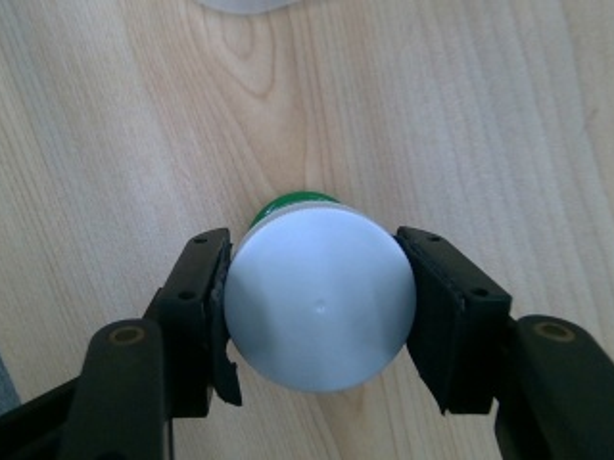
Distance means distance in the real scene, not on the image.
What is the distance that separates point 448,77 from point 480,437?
0.432 feet

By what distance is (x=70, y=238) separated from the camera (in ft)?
0.446

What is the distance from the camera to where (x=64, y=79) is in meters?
0.128

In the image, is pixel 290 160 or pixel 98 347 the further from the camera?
pixel 290 160

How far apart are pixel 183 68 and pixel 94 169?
44 millimetres

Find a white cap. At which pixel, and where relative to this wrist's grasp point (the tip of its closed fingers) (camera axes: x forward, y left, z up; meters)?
[317, 296], offset (-0.028, -0.001, -0.007)

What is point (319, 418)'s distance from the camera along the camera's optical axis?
0.509 ft

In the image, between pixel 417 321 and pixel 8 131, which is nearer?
pixel 417 321

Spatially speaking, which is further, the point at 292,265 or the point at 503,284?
the point at 503,284

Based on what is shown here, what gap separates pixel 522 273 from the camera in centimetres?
15.1

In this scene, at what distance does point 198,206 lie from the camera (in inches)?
5.45

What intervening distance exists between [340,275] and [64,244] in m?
0.103

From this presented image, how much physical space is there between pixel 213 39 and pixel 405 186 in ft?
0.259

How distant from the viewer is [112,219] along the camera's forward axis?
5.37 inches

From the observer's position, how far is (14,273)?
5.38 inches

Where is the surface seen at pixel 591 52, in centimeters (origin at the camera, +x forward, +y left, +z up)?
(14.1, -9.2, 5.7)

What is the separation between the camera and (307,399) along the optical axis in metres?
0.153

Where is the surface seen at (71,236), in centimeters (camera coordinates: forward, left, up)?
(13.6, 8.0, -0.2)
